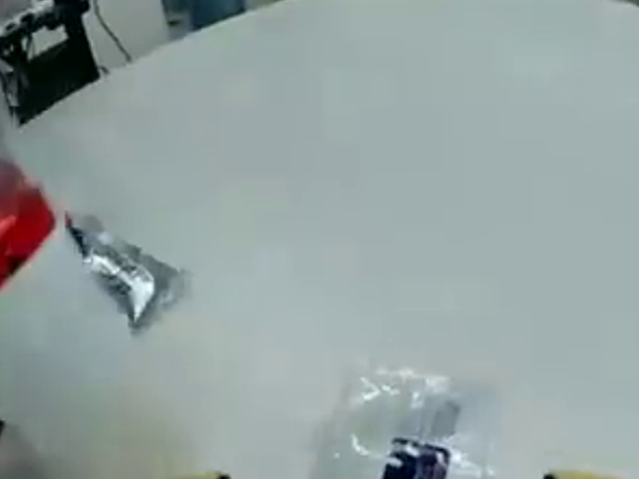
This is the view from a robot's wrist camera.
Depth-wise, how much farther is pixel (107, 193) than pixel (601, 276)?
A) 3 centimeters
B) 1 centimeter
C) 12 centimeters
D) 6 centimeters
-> C)
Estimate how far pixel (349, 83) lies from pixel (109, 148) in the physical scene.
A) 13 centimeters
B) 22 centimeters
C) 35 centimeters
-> B)
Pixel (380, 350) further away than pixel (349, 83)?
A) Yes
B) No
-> B)
